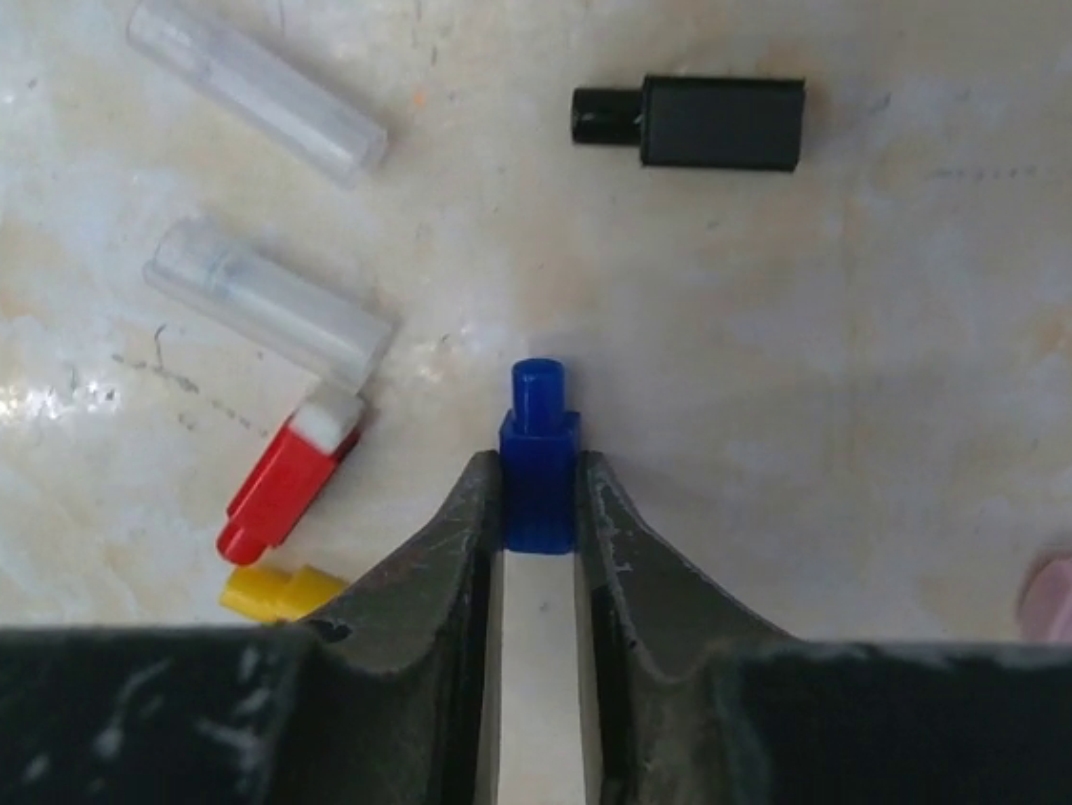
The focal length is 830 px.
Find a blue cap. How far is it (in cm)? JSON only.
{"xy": [540, 424], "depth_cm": 14.0}
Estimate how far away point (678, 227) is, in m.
0.135
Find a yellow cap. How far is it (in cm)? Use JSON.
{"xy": [271, 596], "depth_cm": 15.9}
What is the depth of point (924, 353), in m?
0.137
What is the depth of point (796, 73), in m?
0.125
